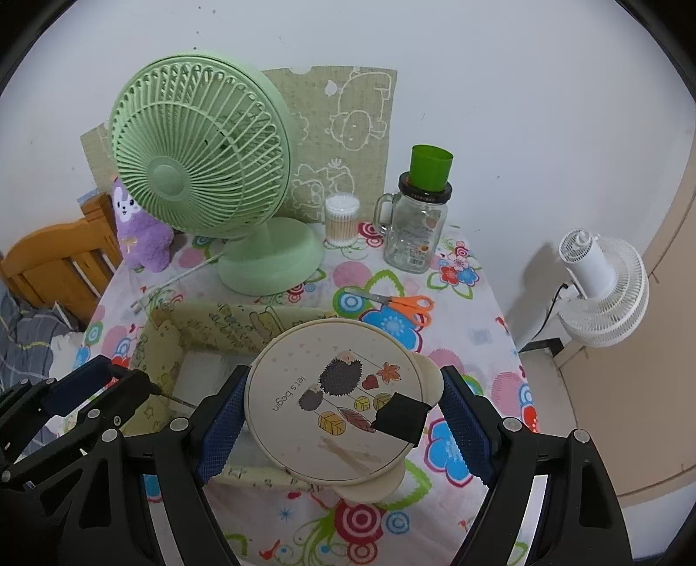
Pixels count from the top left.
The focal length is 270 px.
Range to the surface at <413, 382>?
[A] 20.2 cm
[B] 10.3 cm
B
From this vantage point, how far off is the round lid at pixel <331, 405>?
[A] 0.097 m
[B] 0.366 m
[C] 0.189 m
A
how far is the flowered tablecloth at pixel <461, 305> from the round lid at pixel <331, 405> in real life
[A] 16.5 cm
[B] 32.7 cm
B
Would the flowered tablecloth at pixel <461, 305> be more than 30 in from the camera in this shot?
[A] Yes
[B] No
B
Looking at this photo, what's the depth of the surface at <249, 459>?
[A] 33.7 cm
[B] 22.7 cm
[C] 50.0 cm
B
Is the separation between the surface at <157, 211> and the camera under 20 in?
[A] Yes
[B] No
A
